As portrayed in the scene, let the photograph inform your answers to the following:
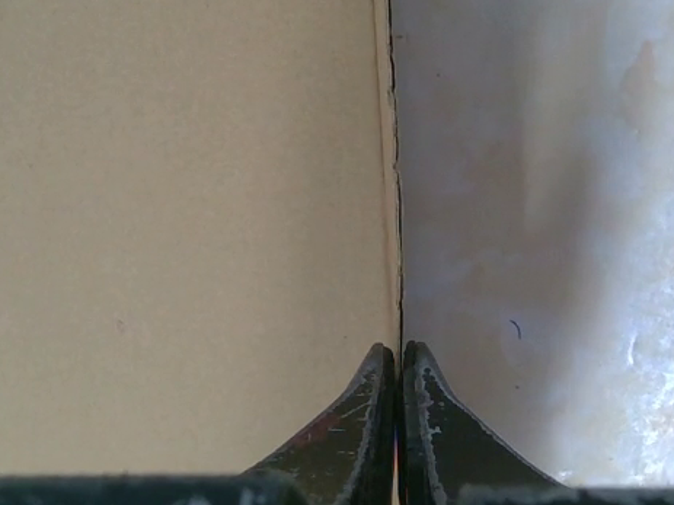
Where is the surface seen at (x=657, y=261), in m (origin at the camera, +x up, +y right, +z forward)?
(-0.002, 0.090, 0.166)

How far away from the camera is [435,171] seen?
0.186 meters

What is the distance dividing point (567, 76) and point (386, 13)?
5.4 centimetres

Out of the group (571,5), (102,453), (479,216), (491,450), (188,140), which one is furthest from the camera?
(102,453)

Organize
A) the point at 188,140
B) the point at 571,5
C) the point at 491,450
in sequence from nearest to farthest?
1. the point at 491,450
2. the point at 571,5
3. the point at 188,140

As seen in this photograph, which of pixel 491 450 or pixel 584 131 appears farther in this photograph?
pixel 584 131

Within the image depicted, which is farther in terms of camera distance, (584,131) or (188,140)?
(188,140)

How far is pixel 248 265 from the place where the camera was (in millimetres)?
207

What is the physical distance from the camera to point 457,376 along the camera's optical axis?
197 mm

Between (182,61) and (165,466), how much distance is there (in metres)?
0.139

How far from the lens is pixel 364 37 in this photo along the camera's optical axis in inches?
7.14

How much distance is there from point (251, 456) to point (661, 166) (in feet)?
0.532

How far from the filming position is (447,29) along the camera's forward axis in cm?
17.6

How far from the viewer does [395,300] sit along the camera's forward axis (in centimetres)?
19.6

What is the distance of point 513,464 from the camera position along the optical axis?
0.261ft

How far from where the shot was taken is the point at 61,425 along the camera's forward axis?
24.5 cm

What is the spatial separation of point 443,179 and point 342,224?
34mm

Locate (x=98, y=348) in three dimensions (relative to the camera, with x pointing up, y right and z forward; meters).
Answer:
(-0.034, -0.082, 0.232)

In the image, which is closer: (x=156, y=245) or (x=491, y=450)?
(x=491, y=450)

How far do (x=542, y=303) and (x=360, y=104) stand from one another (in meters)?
0.080

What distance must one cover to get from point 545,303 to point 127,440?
15.6cm

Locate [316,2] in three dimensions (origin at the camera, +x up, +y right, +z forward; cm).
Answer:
(7.1, -0.5, 18.3)

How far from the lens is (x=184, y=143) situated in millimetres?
204
